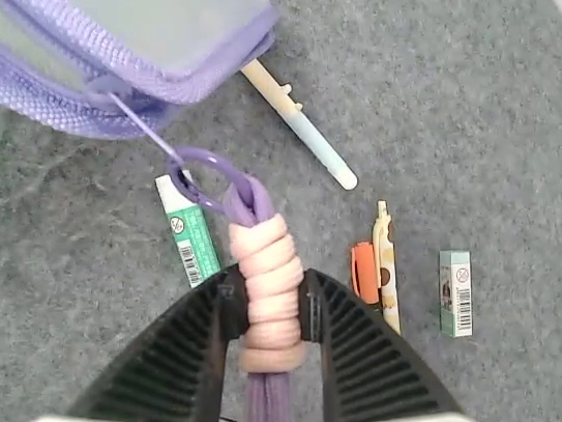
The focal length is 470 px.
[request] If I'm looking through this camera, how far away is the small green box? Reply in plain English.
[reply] It's roughly 12.9in from the lens.
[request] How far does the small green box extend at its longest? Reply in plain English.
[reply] Around 2.4in, longest side.
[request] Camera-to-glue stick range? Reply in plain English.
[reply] The depth is 10.3in.
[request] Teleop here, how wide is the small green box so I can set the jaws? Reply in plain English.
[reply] Maybe 0.8in.
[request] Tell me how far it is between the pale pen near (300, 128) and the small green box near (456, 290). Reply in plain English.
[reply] Best guess: 6.2in.
